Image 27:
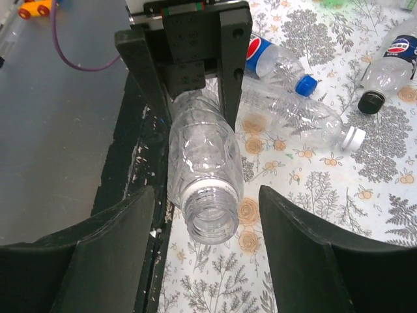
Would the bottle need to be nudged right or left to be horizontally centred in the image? Left
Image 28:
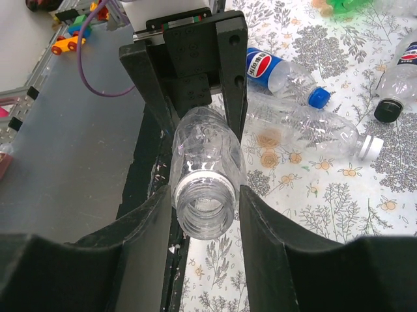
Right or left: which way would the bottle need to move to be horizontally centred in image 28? Left
